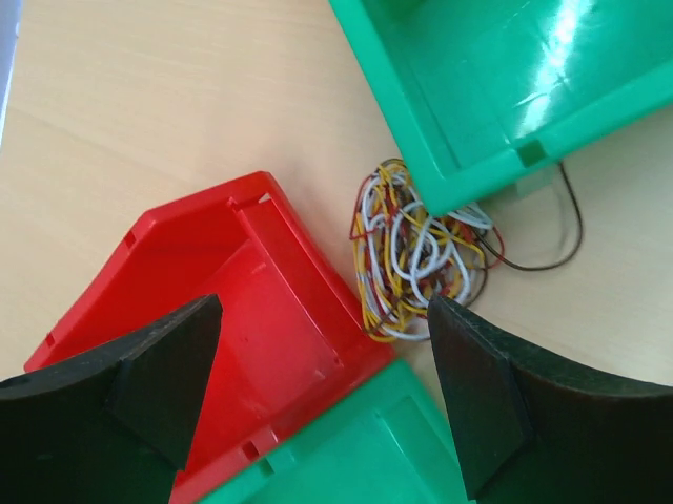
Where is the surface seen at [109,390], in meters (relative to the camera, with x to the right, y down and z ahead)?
(-0.045, 0.026, 0.080)

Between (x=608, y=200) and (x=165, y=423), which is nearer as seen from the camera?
(x=165, y=423)

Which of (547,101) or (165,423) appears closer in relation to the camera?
(165,423)

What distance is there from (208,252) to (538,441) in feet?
0.68

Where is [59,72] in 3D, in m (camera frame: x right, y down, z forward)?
(-0.227, -0.150, 0.329)

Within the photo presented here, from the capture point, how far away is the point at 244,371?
26.6 centimetres

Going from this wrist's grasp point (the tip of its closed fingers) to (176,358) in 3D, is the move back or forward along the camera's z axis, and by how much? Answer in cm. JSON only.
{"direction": "back", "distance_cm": 3.9}

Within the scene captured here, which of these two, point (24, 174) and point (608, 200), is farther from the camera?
point (24, 174)

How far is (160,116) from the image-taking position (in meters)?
0.29

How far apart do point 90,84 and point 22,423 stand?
335 mm

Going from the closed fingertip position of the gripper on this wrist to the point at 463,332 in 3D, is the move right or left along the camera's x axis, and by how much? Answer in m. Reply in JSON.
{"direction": "right", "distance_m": 0.039}

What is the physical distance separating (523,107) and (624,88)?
0.284 ft

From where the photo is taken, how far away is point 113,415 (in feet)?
0.27

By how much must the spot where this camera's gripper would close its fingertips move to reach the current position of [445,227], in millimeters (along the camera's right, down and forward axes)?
(50, -29, 23)

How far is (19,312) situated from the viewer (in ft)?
1.23

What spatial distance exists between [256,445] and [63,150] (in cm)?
30.2

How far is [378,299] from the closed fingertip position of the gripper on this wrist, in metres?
0.04

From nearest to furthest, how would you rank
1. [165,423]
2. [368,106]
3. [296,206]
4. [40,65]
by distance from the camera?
[165,423]
[368,106]
[296,206]
[40,65]

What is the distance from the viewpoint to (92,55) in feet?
1.02

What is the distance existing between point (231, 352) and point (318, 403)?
0.11 m

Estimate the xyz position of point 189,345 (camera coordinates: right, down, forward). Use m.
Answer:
(-0.044, 0.026, 0.121)

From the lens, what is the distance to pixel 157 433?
0.326 ft

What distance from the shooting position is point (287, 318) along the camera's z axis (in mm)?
250

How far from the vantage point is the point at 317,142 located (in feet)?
0.78

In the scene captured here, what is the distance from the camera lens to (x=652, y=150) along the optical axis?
17.1 centimetres

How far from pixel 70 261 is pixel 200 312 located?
27.4 centimetres

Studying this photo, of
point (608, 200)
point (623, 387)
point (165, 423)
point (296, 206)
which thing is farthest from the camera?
point (296, 206)
